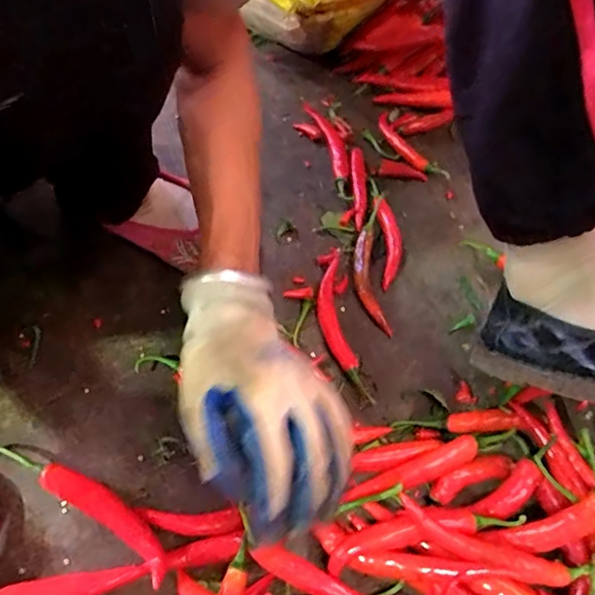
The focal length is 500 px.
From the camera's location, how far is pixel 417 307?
1.619 ft

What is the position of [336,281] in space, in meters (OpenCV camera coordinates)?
(0.039, -0.017, 0.503)

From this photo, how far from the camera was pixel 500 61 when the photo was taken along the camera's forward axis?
31.0 centimetres

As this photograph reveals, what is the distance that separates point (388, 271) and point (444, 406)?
0.484ft

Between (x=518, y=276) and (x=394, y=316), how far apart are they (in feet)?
0.421

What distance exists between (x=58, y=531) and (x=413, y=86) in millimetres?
627

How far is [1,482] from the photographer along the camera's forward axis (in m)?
0.400

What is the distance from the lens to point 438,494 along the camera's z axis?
0.391 m

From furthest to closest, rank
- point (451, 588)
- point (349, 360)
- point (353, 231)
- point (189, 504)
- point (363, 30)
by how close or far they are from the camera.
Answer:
point (363, 30)
point (353, 231)
point (349, 360)
point (189, 504)
point (451, 588)

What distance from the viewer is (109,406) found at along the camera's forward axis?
17.18 inches

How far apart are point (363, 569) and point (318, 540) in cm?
3.8

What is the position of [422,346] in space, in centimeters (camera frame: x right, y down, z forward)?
(11.8, 4.6, 47.1)

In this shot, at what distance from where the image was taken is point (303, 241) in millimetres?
529

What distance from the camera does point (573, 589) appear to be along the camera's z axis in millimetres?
355

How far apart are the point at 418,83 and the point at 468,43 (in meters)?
0.344

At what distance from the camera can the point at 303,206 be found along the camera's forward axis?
21.90 inches

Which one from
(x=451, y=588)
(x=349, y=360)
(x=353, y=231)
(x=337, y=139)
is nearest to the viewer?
(x=451, y=588)

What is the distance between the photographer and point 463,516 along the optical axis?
1.197 feet

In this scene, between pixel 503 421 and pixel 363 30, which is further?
pixel 363 30

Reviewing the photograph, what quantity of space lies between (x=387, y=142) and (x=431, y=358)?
11.22 inches

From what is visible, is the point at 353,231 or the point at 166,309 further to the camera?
the point at 353,231

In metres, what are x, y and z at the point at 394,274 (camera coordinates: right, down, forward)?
(0.099, -0.024, 0.509)

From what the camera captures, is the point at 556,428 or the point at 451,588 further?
the point at 556,428
